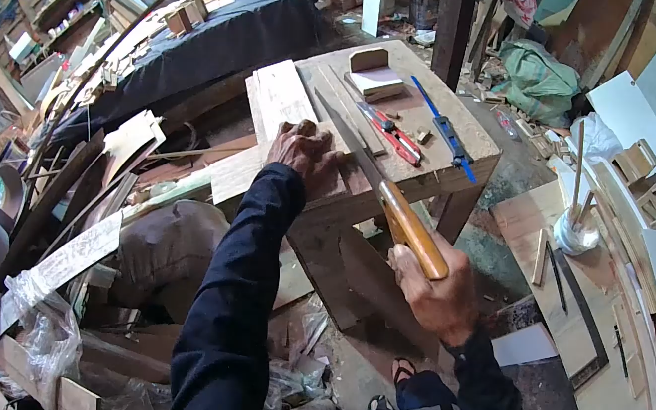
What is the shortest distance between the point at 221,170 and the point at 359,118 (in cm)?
25.4

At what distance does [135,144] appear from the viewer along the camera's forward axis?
3.013ft

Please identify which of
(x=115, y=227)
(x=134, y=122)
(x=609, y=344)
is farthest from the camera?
(x=134, y=122)

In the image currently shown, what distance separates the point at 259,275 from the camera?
339 mm

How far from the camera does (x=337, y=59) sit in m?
0.67

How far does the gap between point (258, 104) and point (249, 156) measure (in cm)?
15.8

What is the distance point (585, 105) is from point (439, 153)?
86.07 inches

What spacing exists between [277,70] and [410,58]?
305mm

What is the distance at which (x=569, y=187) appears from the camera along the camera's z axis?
0.49m

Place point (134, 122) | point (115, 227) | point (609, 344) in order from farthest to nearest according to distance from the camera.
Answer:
1. point (134, 122)
2. point (115, 227)
3. point (609, 344)

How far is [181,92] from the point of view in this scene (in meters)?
1.75

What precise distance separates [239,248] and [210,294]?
0.210ft

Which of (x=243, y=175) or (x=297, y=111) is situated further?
(x=297, y=111)

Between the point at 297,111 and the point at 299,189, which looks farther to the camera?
the point at 297,111

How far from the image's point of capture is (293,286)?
4.488 ft

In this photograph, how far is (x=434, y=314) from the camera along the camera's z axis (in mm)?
256

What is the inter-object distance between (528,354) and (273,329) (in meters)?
1.07

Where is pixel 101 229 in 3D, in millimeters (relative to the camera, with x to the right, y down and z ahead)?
(-558, 35, 599)

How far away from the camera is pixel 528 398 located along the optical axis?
94.6cm

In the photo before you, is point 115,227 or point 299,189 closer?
point 299,189

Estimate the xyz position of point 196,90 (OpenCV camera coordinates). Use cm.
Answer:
(-88.5, -79.2, 181.9)

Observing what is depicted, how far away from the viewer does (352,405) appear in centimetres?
108.4

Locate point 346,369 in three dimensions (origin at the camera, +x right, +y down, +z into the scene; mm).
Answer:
(69, 709, 1183)
